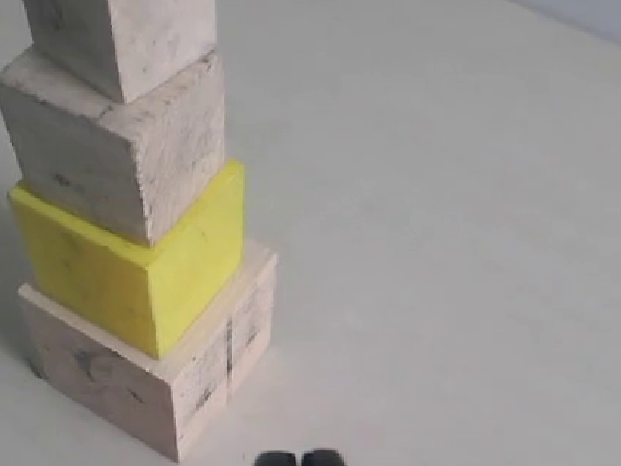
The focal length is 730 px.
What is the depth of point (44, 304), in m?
0.297
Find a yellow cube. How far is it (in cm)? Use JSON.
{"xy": [136, 291], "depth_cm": 25.3}
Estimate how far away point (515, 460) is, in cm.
35.7
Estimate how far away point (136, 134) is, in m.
0.204
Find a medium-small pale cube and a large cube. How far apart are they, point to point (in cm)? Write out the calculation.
Medium-small pale cube: at (130, 165), depth ≈ 21.1 cm
Large cube: at (162, 401), depth ≈ 29.7 cm
Offset across the image ≈ 8.0 cm
Depth offset = 29.7 − 21.1 = 8.6 cm
Straight-line distance = √(offset across the image² + depth offset²) = √(8.0² + 8.6²) = 11.7 cm
